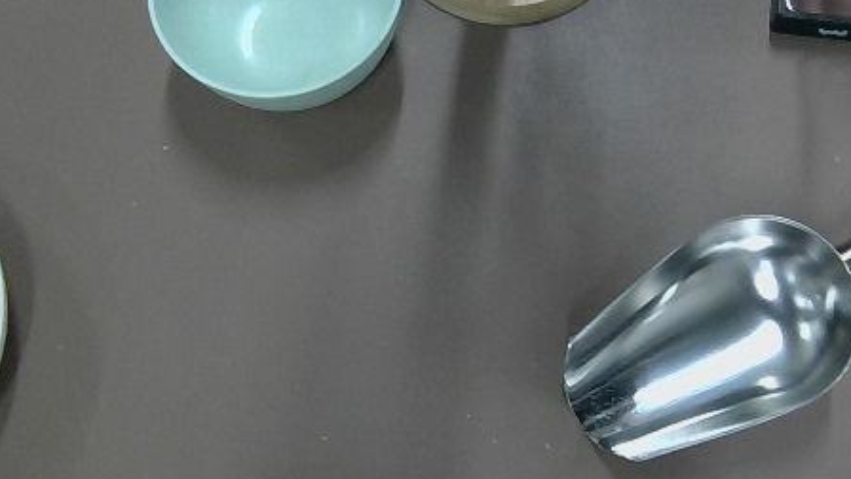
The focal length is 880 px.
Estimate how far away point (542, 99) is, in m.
0.496
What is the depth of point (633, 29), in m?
0.505
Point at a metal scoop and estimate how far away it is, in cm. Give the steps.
Position in the image: (741, 325)
Edges: (768, 217), (829, 387)
Apparent size = sqrt((829 - 768)^2 + (387 - 217)^2) = 181 px
Actual size: about 8.7 cm
Distance from the camera = focal length * actual size / apparent size = 880 * 8.7 / 181 = 42.3 cm
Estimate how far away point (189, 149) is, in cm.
49.6
